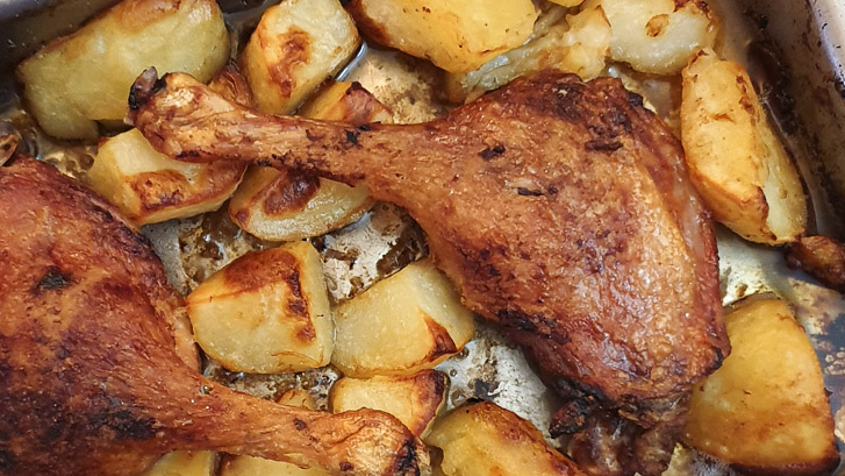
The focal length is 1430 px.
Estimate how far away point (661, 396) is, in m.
0.41
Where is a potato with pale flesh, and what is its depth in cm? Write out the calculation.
Location: (122, 56)
Opposite edges: (27, 101), (220, 12)
Size in pixels = sqrt((220 - 27)^2 + (101 - 12)^2) = 213 px
Actual size: about 6.4 cm
Depth = focal length * actual size / size in pixels = 1430 * 6.4 / 213 = 43.0 cm
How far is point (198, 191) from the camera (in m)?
0.44
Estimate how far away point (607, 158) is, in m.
0.41
